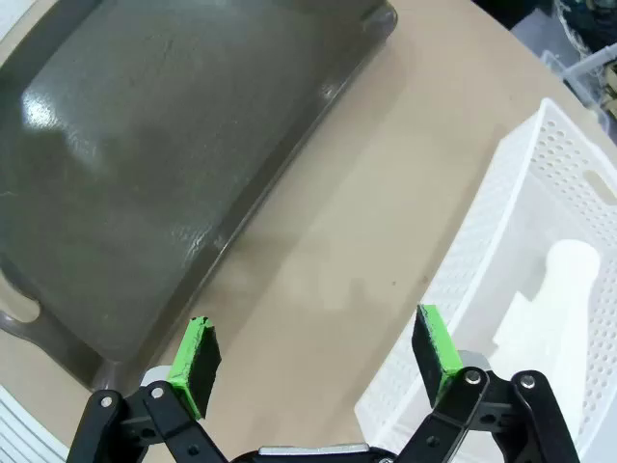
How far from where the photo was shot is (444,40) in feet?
1.00

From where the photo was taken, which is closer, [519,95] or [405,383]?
[405,383]

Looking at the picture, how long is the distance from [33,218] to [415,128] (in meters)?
0.34

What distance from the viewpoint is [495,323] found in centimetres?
27.6

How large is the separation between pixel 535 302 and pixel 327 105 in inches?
10.26

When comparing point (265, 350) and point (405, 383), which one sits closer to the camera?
point (405, 383)

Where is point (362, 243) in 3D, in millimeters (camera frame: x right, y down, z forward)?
(38, 4, 270)

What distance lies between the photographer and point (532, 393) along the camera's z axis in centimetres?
7.7

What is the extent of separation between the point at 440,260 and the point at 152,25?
33.6 cm

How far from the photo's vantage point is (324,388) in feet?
0.84

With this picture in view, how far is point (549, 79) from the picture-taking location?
32.1 centimetres

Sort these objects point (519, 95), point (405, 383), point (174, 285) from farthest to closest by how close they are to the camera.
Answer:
1. point (519, 95)
2. point (174, 285)
3. point (405, 383)

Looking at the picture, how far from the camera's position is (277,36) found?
27.5 cm

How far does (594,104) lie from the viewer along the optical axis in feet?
4.75

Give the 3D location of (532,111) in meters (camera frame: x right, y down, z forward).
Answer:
(0.239, -0.138, 0.311)

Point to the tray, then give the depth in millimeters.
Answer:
[146,164], 251 millimeters

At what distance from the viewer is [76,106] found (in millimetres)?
244

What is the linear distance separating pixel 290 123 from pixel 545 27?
2173 mm
